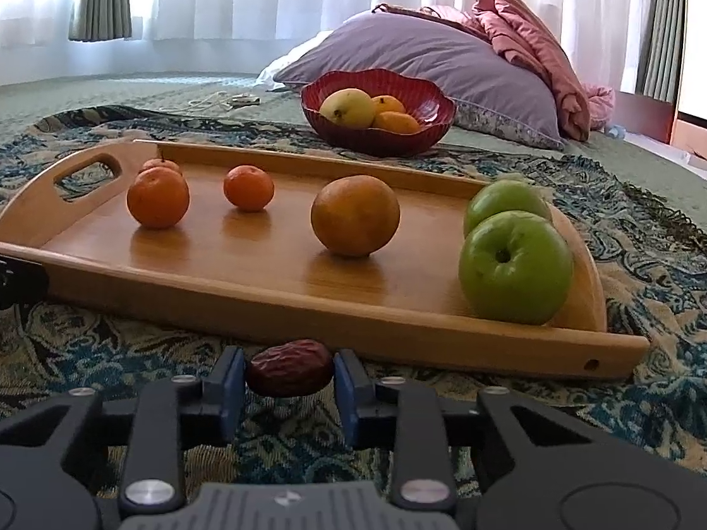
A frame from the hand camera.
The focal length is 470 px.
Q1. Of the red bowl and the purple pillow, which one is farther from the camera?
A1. the purple pillow

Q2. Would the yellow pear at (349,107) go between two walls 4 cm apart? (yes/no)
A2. no

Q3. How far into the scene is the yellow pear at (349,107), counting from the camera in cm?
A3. 58.2 cm

